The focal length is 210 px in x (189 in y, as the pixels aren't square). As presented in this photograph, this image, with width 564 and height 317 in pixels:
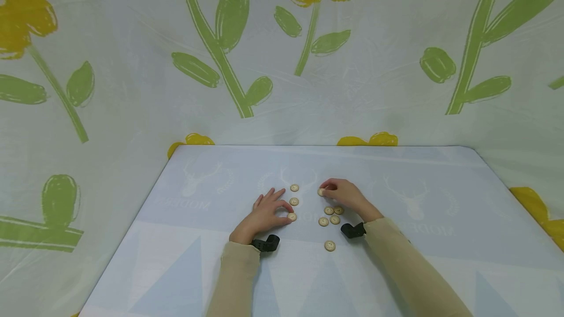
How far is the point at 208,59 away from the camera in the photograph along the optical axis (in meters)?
0.512

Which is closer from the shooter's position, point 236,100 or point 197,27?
point 197,27

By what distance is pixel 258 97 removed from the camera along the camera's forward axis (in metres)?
0.587

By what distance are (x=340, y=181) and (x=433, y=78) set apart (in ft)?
1.281

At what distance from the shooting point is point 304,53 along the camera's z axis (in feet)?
1.625

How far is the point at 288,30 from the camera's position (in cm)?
46.5

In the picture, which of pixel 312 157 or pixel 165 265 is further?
pixel 312 157

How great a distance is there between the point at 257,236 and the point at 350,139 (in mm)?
446

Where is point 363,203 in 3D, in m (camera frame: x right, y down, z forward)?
(0.176, 0.111, 0.452)

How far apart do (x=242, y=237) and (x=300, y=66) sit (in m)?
0.460

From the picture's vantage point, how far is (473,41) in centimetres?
48.3

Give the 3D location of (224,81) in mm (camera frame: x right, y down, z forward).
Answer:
(-157, -227, 549)

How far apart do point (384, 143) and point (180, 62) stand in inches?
25.97

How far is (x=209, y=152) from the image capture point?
0.699 metres

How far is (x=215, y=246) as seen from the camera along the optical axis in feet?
1.556

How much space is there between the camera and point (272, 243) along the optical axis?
17.39 inches

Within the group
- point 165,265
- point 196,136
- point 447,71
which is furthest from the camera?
point 196,136

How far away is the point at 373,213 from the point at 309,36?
17.98 inches

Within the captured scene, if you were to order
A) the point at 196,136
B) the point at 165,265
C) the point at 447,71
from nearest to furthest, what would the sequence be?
1. the point at 165,265
2. the point at 447,71
3. the point at 196,136

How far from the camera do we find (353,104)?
0.594m

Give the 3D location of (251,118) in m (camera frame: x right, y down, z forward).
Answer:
(-0.098, -0.134, 0.636)

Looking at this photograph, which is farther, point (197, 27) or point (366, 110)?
point (366, 110)

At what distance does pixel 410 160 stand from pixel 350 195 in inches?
12.63
